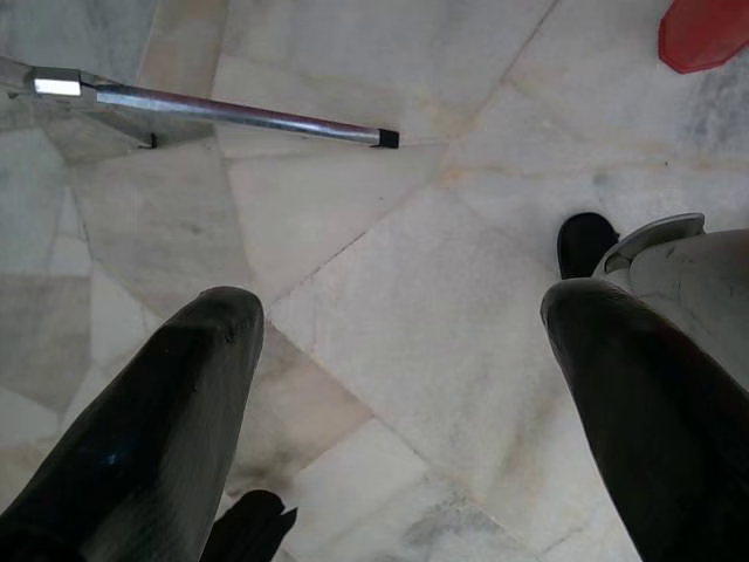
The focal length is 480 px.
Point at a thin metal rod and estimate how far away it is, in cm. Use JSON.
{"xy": [123, 96], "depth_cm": 42.3}
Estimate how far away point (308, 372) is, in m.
0.717
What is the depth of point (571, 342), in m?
0.091
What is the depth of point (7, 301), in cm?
90.4
